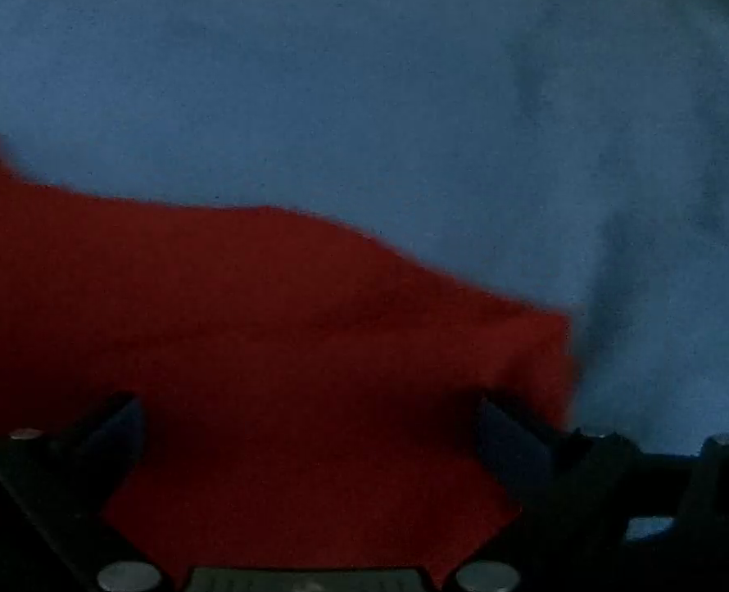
1. What's the 3D distance the spot at (210,351) to the spot at (65,25), in cm?
25.0
2. Is the spot at (399,310) or the spot at (340,158) the nearer one?
spot at (399,310)
3. Depth estimate for the spot at (210,351), please. Report lengths in cm.
15.2
4. How far off is the spot at (399,310) from the spot at (378,20), in cm?
17.3
